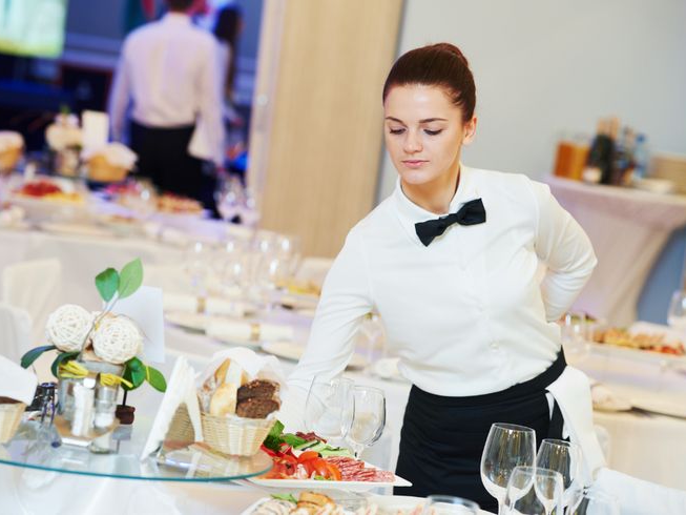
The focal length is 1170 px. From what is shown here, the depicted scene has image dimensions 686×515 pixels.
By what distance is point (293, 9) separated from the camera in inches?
290

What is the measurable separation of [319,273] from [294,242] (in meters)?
0.71

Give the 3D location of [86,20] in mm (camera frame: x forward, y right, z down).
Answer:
(13010, -2837, -2622)

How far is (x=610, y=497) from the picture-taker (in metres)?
1.95

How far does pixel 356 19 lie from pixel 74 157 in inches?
87.4

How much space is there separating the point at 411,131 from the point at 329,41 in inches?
206

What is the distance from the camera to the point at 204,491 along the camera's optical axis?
6.73 ft

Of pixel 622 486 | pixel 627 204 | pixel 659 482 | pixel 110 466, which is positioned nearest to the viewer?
pixel 110 466

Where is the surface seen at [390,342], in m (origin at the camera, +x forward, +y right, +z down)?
(2.58, 0.10, 0.19)

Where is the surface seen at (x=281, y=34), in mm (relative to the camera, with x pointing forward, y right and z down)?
(7400, -390, -1406)

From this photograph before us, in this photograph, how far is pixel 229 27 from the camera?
9.35 meters

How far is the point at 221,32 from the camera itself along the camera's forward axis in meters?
9.36

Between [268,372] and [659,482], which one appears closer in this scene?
[268,372]

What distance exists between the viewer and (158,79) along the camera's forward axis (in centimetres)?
837

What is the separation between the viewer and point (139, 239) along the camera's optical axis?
531cm

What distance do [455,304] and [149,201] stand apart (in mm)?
3537

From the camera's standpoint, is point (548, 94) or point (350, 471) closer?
point (350, 471)

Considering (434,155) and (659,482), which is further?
(659,482)

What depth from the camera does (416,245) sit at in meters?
2.46

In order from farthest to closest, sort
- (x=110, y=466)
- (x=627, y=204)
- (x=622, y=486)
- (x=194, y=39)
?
(x=194, y=39), (x=627, y=204), (x=622, y=486), (x=110, y=466)

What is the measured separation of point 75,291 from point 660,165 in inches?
151

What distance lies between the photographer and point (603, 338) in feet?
13.2

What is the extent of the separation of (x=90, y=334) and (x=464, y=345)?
847 millimetres
